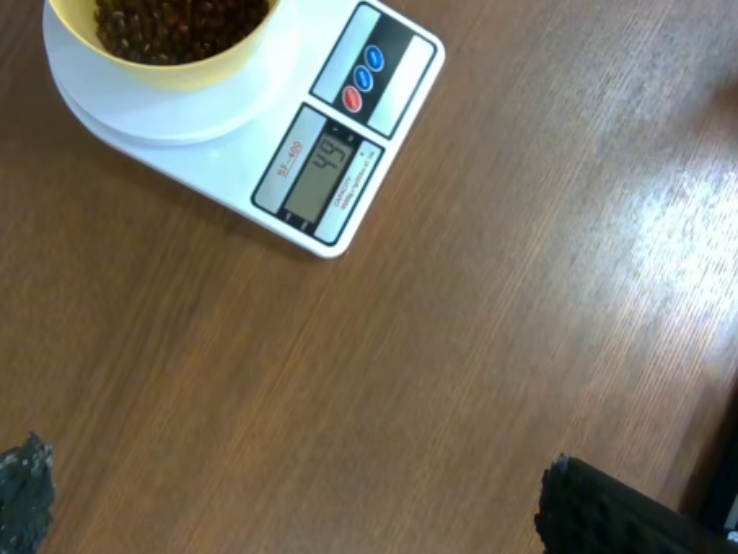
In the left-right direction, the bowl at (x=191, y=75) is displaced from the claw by 55 millimetres left.
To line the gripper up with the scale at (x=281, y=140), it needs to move 14 millimetres left.
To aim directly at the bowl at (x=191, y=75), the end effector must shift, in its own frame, up.
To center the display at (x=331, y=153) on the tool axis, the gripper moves 15 millimetres right and 10 millimetres up.
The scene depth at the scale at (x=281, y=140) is 305 millimetres.
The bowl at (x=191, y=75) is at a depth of 255 millimetres.
